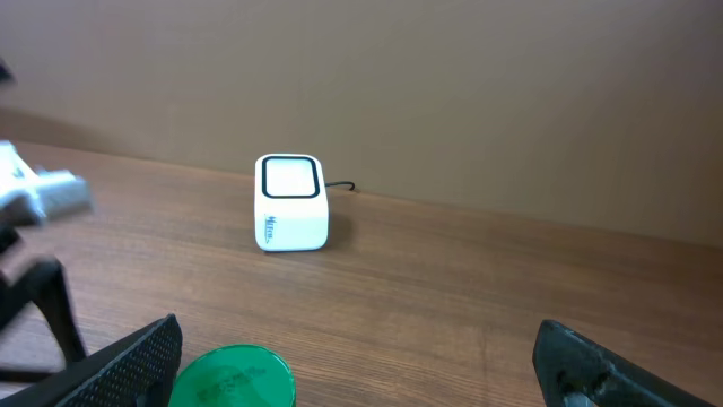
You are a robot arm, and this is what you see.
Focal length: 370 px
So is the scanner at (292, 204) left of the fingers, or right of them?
left
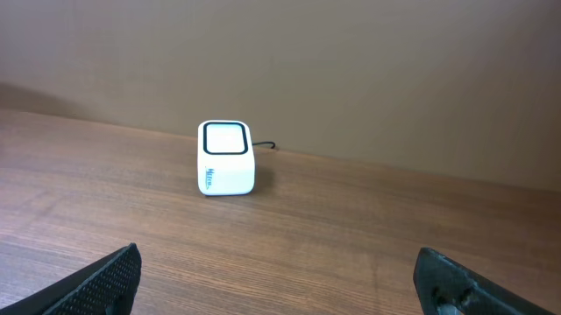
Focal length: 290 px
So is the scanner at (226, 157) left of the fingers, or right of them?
left
